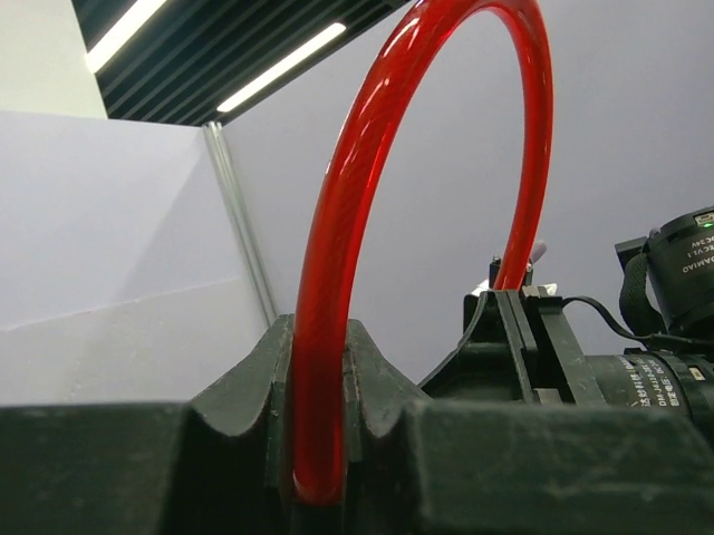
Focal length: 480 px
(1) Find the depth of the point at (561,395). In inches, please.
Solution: It's 7.3 in away.
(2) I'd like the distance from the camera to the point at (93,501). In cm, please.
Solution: About 2.9 cm from the camera.
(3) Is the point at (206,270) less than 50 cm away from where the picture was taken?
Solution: No.
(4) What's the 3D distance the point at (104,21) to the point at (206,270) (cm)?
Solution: Just about 197.4 cm.
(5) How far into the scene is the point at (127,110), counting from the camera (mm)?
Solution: The camera is 2985 mm from the point at (127,110).
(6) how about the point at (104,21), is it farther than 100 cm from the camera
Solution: Yes.
